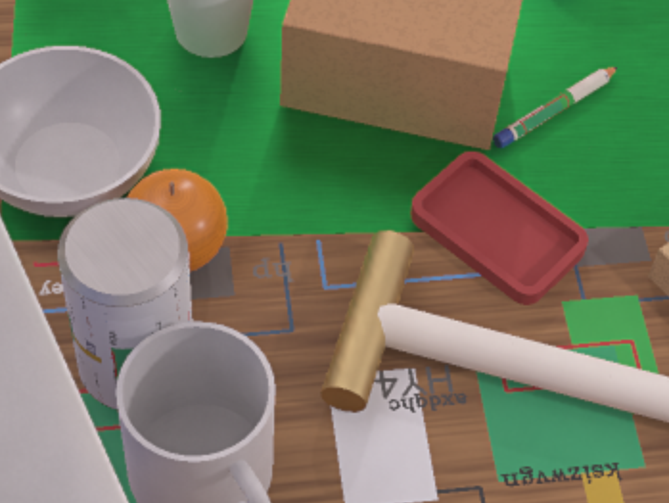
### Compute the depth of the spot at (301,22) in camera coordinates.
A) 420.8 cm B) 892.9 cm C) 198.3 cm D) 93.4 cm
D

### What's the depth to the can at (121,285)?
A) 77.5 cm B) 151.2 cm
A

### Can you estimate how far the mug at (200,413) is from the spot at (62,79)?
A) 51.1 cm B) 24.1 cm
B

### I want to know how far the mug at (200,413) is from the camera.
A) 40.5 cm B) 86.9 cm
B

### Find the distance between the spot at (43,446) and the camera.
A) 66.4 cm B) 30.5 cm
B

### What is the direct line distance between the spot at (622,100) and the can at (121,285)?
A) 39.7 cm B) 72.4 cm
A

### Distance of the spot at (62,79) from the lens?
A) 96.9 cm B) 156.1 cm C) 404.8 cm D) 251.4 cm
A

